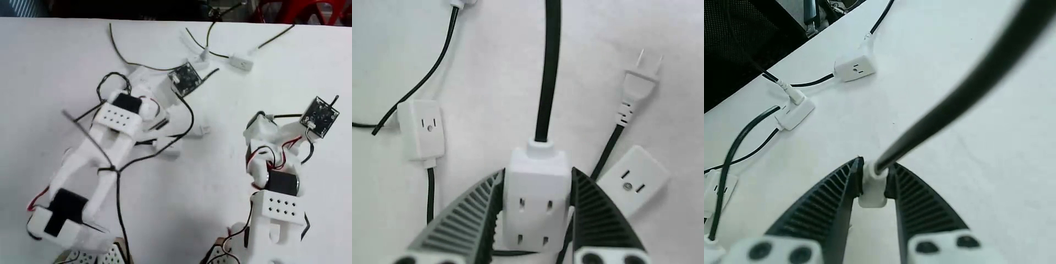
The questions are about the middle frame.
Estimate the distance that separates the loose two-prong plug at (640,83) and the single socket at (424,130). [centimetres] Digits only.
15.2
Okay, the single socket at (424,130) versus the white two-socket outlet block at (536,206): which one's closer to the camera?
white two-socket outlet block
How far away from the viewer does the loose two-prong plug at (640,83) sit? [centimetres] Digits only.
15.8
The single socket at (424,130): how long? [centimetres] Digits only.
4.5
